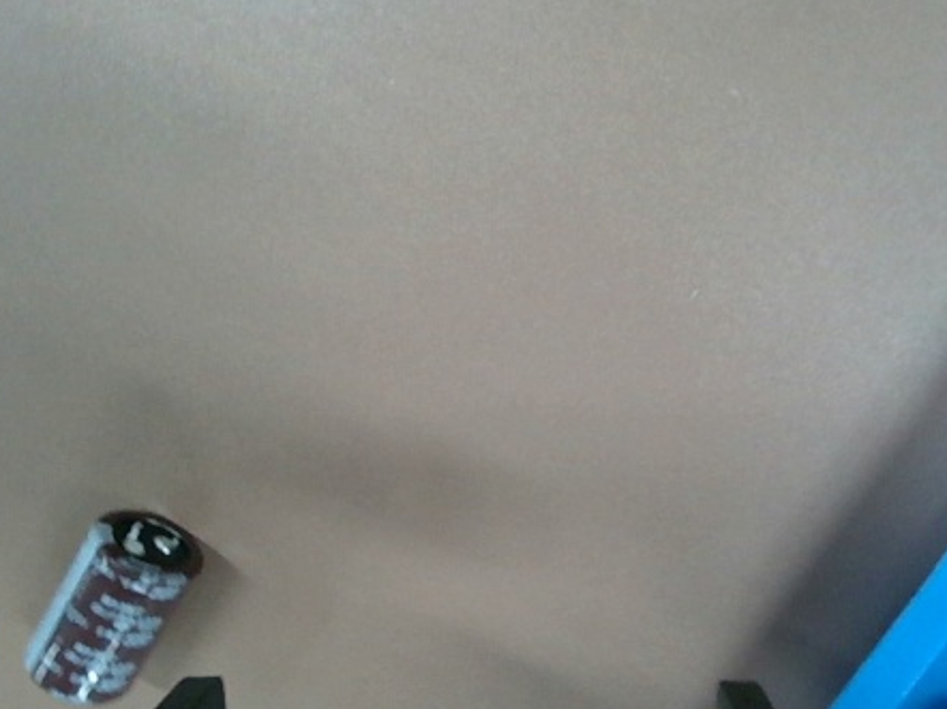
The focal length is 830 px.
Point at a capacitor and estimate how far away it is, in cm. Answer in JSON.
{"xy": [138, 562], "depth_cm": 21.4}
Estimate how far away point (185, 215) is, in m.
0.220
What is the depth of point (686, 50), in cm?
20.9
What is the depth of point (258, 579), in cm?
24.2
